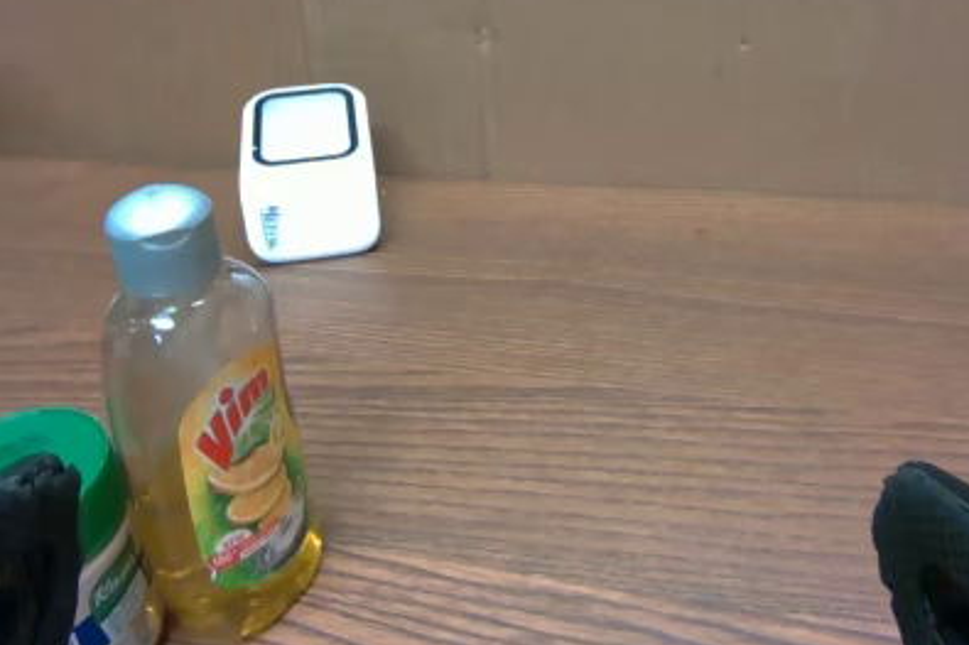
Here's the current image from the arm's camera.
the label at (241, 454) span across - 4.2 cm.
